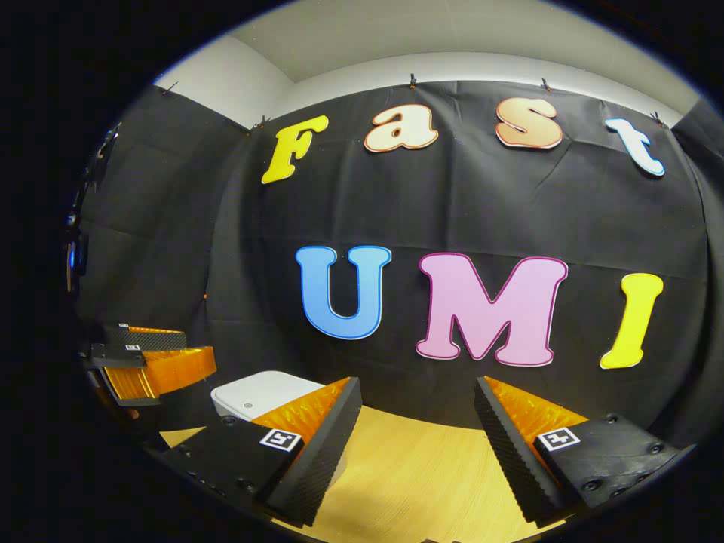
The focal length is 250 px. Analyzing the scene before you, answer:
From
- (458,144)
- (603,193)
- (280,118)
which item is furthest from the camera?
(280,118)

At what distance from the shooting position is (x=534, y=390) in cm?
43.4

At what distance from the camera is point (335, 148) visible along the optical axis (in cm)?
72.6

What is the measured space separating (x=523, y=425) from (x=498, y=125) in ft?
2.64

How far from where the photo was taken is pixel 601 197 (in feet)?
1.15

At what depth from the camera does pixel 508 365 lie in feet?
1.56

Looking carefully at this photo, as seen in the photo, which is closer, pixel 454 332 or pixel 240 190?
pixel 454 332

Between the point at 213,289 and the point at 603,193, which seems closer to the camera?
the point at 603,193

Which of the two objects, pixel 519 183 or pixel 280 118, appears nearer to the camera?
pixel 519 183

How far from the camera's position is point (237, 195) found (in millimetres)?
915

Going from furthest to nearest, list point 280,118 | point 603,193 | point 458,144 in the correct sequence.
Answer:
point 280,118 > point 458,144 > point 603,193

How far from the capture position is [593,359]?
353 mm

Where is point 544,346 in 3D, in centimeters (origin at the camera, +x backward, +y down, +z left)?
(-42.8, 20.8, -42.7)

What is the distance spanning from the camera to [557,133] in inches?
16.15

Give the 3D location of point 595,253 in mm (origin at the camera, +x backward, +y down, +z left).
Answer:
(-369, -56, -546)

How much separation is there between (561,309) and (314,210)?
779 millimetres

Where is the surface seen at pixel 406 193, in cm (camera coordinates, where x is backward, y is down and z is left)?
(-63.0, -24.7, -11.5)

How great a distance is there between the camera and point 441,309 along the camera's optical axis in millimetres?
561

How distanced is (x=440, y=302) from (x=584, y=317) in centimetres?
37.6

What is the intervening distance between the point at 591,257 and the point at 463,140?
511 mm

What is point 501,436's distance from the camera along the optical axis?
6.6 centimetres

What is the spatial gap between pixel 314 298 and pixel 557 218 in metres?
0.74

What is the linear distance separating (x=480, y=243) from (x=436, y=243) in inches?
4.35
